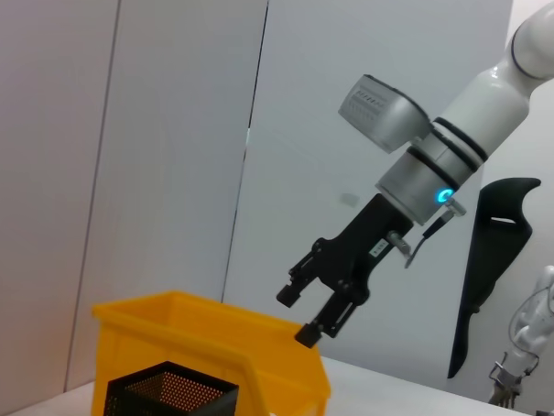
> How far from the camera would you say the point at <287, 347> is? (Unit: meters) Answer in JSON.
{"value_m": 0.603}
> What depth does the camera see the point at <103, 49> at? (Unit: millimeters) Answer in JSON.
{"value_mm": 589}
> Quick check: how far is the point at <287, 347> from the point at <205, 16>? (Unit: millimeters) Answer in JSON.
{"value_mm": 472}
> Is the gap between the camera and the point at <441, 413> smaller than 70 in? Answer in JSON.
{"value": true}
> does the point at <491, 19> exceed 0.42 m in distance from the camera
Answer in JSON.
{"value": true}
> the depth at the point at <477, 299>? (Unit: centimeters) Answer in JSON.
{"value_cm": 221.3}
